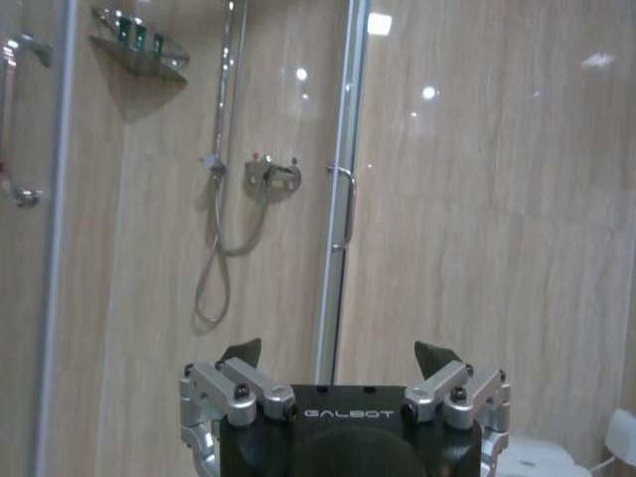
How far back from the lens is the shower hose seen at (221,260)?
approx. 118.4 cm
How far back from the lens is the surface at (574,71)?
approx. 119.7 cm
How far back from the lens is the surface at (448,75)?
approx. 120.1 cm
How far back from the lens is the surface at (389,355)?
approx. 118.8 cm
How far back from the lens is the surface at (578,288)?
approx. 119.1 cm
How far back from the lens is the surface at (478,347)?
approx. 118.9 cm
